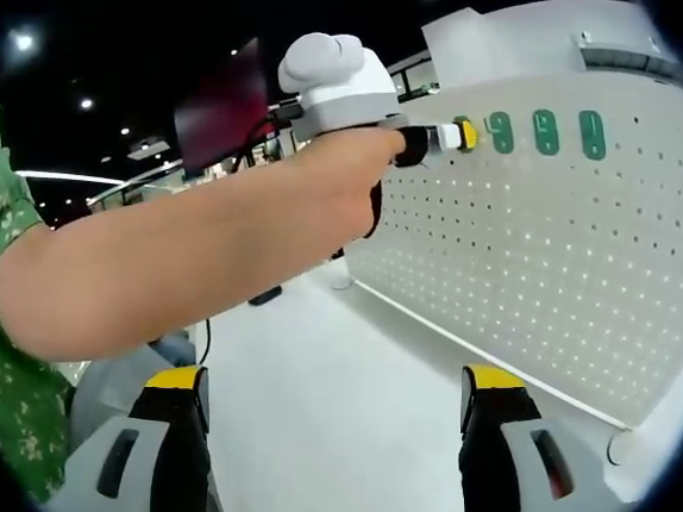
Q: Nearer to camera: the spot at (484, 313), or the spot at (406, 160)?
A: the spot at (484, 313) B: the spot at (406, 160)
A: B
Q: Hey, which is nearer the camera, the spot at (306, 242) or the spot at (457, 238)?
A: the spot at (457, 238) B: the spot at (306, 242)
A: B
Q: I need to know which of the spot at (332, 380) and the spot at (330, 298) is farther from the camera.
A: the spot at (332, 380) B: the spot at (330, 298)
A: B
